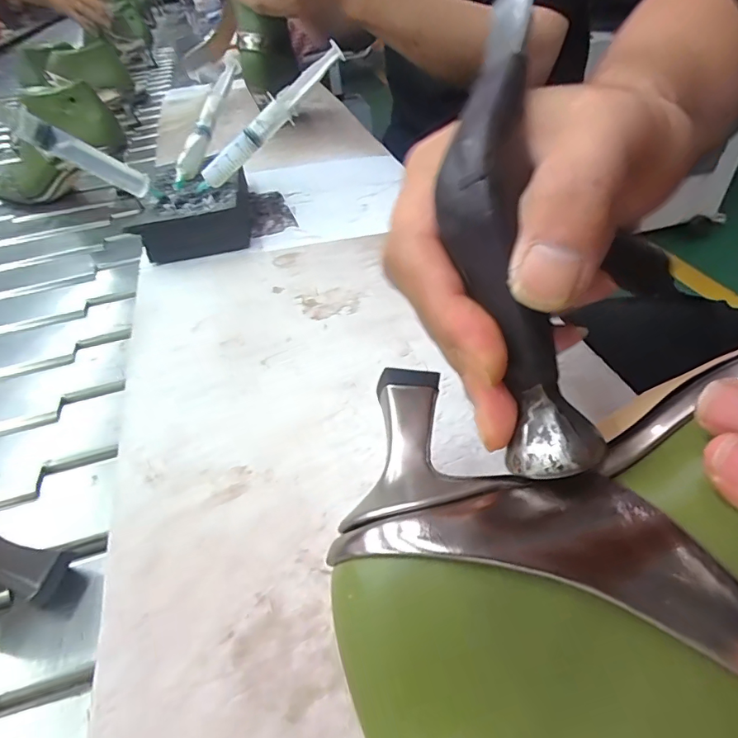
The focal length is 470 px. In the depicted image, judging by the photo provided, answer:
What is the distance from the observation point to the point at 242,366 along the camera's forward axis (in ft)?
0.871

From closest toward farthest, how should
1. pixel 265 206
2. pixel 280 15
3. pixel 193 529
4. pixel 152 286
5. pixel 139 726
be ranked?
1. pixel 139 726
2. pixel 193 529
3. pixel 152 286
4. pixel 265 206
5. pixel 280 15

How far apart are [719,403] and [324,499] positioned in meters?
0.143

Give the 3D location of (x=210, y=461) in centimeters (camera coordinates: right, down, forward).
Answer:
(-7.4, 4.3, 21.8)

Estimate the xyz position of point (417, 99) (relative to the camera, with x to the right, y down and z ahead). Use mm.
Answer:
(87, -483, 843)

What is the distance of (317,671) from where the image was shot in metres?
0.154

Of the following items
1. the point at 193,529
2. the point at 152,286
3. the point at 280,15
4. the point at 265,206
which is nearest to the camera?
the point at 193,529

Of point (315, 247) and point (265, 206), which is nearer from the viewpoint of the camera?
point (315, 247)

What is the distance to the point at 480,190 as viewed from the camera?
129mm

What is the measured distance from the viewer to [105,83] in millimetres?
839

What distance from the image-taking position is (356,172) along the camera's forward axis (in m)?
0.463

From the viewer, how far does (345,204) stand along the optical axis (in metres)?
0.412

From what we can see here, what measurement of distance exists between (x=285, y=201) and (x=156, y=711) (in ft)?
1.246

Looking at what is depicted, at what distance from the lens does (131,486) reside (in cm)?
21.5

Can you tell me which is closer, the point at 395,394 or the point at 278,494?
the point at 395,394

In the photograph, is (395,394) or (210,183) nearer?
(395,394)

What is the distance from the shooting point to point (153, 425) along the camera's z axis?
9.33 inches

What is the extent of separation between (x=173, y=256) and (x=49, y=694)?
27.3 centimetres

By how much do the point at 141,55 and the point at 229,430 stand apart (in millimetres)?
1545

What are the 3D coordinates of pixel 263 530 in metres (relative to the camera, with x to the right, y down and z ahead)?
(-0.043, 0.066, 0.192)

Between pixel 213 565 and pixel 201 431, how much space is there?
7.0 cm

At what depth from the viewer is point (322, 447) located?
219mm
